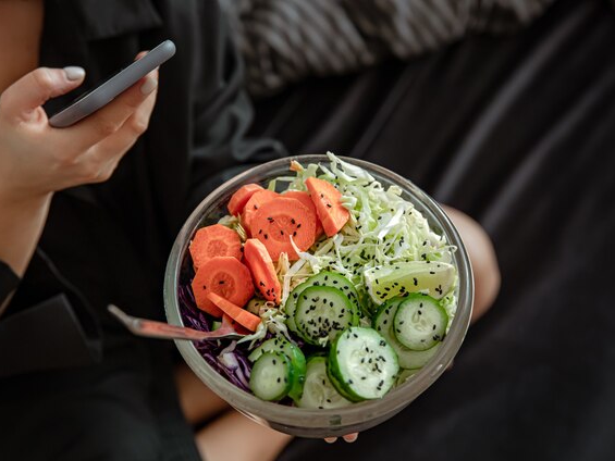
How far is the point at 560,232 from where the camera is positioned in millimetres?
1454

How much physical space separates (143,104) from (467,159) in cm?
87

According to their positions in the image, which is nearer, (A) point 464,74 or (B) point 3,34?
(B) point 3,34

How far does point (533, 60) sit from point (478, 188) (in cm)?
38

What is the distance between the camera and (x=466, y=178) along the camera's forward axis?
1517 mm

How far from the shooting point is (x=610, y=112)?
160cm

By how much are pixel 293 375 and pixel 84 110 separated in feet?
1.16

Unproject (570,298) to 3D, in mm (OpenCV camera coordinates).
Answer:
(505, 131, 1388)

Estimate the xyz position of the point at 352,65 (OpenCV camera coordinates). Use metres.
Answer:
(0.10, -0.36, 1.59)

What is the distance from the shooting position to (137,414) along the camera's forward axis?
1141mm

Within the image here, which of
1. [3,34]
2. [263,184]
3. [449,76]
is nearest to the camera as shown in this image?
[263,184]

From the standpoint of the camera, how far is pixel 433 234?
0.81 meters

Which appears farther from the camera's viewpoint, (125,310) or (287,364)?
(125,310)

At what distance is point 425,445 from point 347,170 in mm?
628

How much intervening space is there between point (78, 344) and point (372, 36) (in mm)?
915

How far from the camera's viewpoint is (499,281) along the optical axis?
4.54 ft

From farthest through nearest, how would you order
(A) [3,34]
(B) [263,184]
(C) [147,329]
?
(A) [3,34] > (B) [263,184] > (C) [147,329]

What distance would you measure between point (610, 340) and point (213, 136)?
81cm

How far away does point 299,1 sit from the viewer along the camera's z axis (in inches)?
60.7

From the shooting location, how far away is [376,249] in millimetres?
776

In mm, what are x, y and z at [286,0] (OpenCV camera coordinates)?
(-44, -491, 1538)

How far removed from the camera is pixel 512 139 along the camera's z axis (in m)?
1.57
